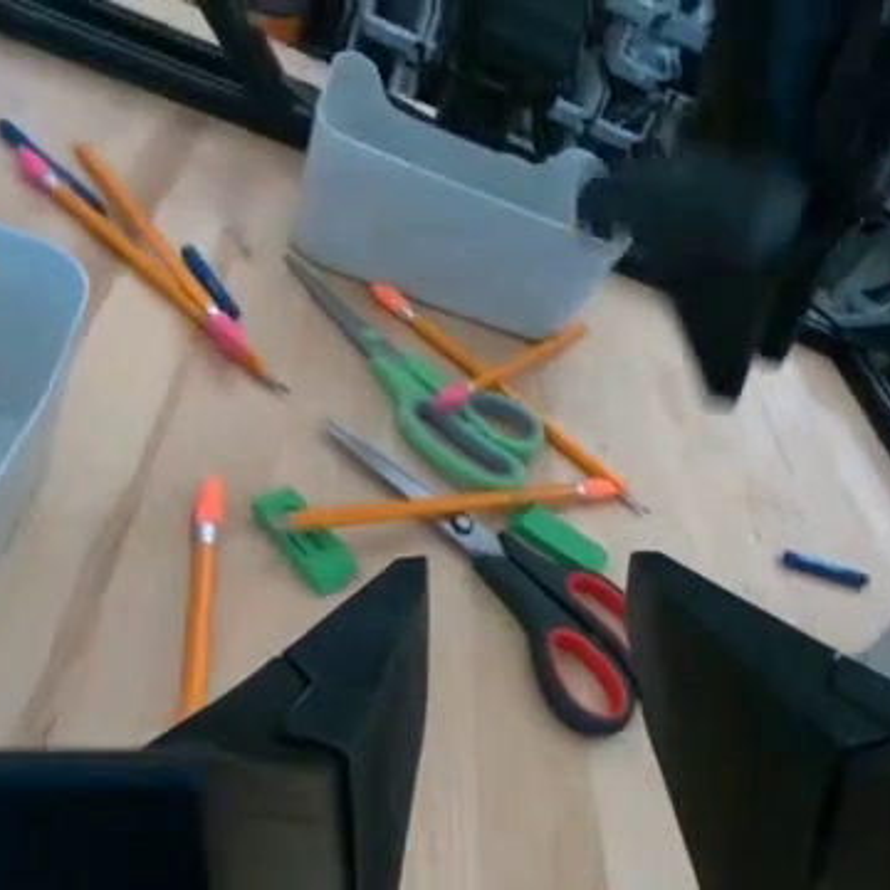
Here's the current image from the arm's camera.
Query: my fingertips and the orange pencil @ column 453, row 396: how far apart (inches)? Round it. Leave out the unit.
Result: 12
